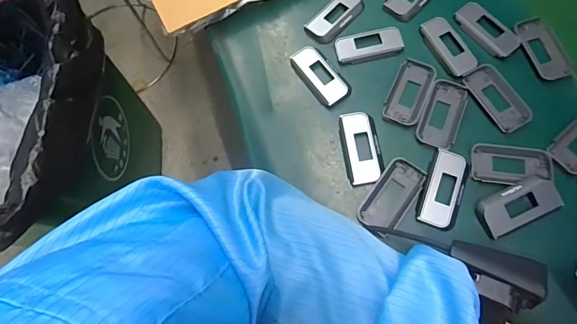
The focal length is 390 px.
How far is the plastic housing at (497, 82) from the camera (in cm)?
41.4
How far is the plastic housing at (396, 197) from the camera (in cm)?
37.9
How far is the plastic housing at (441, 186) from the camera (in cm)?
38.0
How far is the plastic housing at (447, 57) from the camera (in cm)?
43.9
